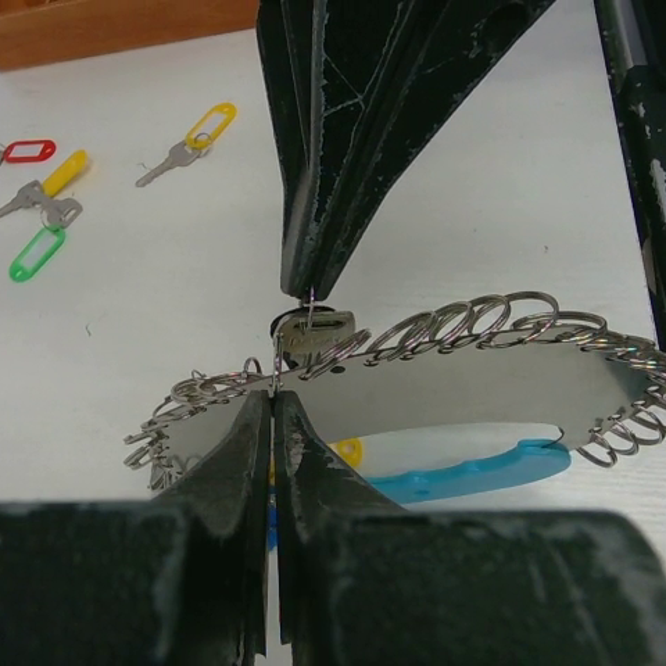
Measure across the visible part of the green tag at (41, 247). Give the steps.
Physical size ≈ 4.6 cm
Edges: (12, 279), (59, 229)
Size in the image = sqrt((59 - 12)^2 + (279 - 229)^2) = 69 px
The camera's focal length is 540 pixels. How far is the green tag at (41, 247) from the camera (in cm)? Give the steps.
Depth = focal length * physical size / size in the image = 540 * 4.6 / 69 = 36.0 cm
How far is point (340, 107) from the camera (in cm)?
10.5
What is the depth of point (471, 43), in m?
0.096
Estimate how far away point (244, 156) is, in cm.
37.3
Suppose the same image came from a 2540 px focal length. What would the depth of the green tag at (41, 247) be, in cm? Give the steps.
Depth = focal length * physical size / size in the image = 2540 * 4.6 / 69 = 169.3 cm
